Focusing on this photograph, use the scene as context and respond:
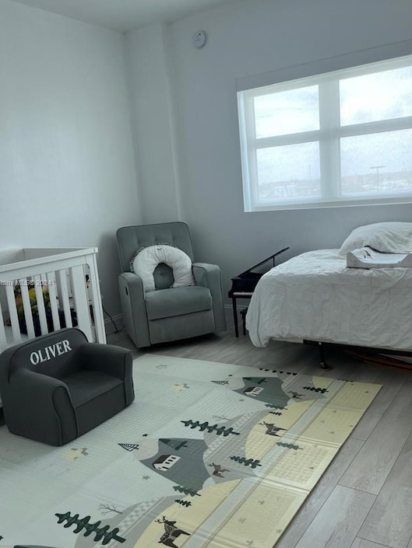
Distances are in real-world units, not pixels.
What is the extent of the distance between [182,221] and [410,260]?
2.26 meters

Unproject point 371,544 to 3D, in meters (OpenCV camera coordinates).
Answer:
(0.53, 0.88, 1.64)

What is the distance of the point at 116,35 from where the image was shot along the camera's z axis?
449cm

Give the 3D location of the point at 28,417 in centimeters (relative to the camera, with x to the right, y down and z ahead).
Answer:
(-87, 70, 247)

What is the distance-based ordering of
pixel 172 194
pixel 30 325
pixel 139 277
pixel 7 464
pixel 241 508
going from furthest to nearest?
pixel 172 194 > pixel 139 277 > pixel 30 325 > pixel 7 464 > pixel 241 508

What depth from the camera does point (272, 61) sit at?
403 cm

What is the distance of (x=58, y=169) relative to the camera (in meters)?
4.00

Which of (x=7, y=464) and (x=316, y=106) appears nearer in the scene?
(x=7, y=464)

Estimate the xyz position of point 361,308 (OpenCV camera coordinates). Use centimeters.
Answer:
(89, 20, 291)

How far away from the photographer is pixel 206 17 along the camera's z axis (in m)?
4.24

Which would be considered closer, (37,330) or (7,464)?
(7,464)

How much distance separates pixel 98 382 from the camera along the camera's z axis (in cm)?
267

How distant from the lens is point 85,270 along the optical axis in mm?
3122

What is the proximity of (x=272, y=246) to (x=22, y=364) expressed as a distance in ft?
7.87

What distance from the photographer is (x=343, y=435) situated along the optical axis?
2323 millimetres

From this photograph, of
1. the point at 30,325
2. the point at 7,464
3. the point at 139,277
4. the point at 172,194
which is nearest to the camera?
the point at 7,464

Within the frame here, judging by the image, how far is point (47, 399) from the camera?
7.77ft

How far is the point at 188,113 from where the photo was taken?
177 inches

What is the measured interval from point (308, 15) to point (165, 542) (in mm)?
3633

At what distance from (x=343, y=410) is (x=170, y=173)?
277 centimetres

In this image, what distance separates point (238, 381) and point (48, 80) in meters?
2.69

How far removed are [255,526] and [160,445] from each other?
2.37ft

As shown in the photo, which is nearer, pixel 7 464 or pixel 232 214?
pixel 7 464
